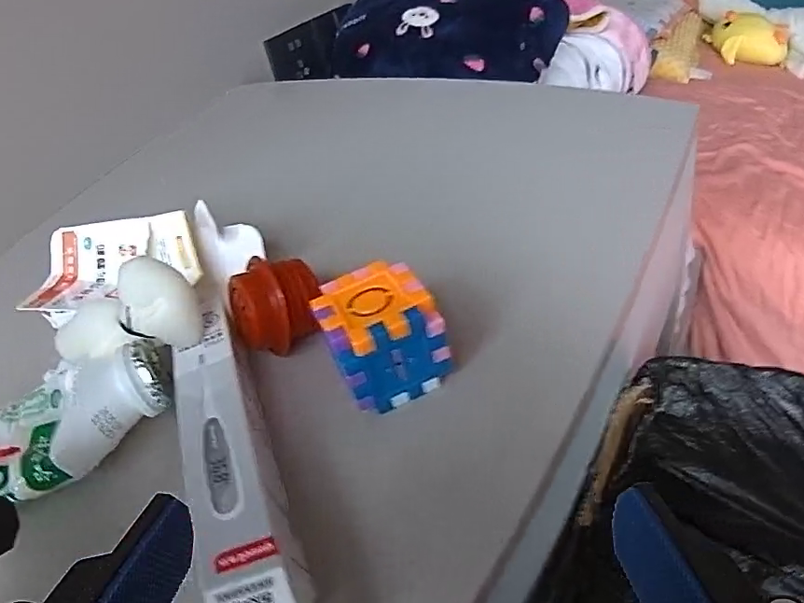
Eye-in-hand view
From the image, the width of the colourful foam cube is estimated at 0.040 meters.
